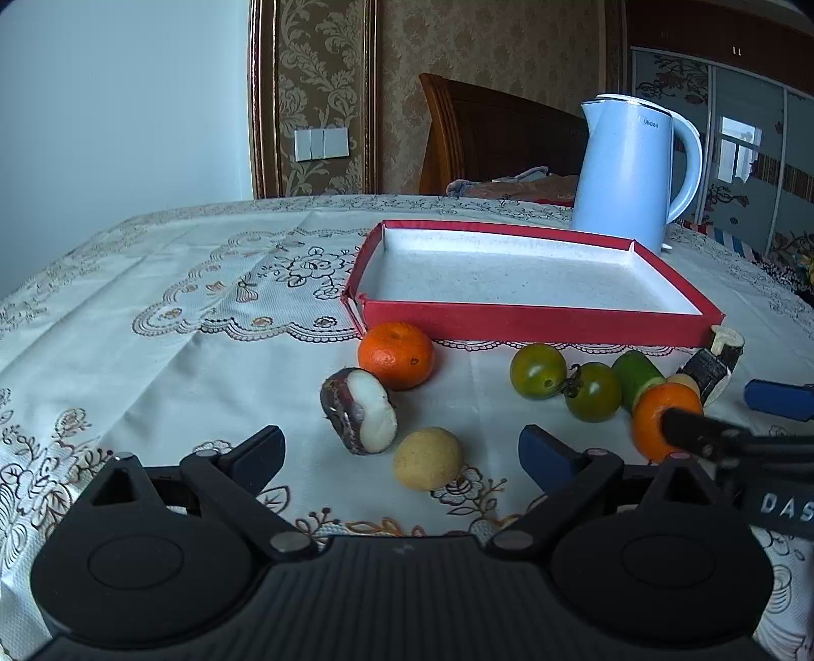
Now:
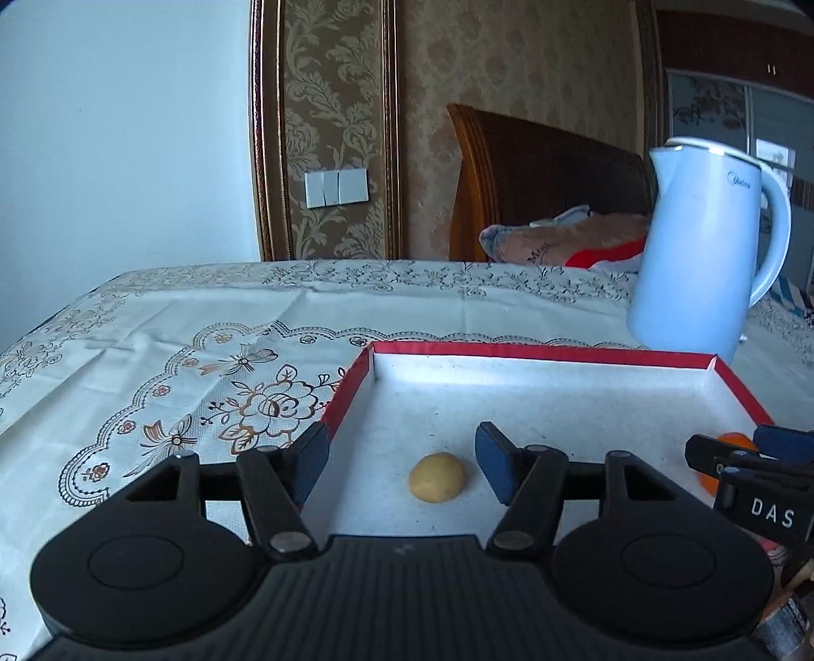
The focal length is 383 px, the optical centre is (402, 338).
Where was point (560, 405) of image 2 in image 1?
[517, 262]
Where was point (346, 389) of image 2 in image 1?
[371, 241]
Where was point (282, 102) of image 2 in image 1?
[277, 69]
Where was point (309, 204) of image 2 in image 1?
[297, 157]
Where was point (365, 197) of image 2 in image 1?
[346, 153]
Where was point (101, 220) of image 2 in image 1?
[106, 173]
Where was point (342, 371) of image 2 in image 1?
[358, 247]
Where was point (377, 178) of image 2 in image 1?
[356, 136]
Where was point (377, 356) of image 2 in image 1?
[386, 230]
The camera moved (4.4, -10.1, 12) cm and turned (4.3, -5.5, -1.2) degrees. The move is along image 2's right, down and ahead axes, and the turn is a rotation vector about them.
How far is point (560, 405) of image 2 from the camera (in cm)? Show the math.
In image 1: (517, 262)
Lens distortion: too large to triangulate
Depth by eye ~ 26.9 cm
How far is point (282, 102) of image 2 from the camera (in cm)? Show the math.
In image 1: (277, 69)
Lens distortion: too large to triangulate
Depth by eye ~ 74.0 cm
